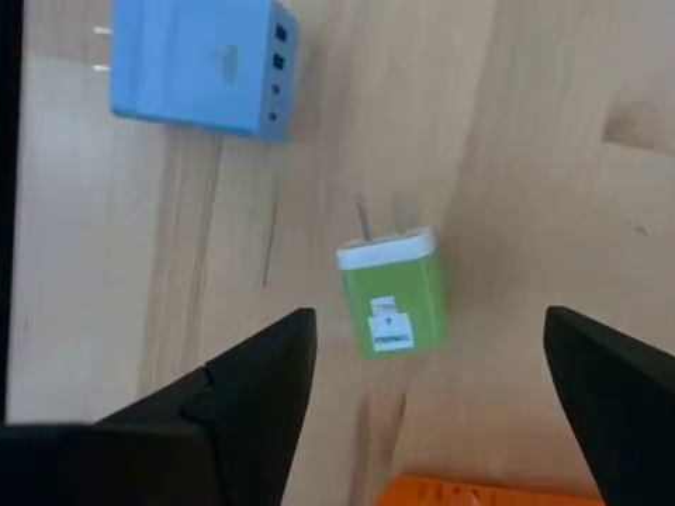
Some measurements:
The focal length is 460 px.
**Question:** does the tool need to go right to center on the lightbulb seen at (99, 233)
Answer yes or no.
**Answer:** No lightbulb in view, so I can't say.

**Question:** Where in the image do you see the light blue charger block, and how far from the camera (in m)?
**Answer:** (198, 70), 0.15 metres

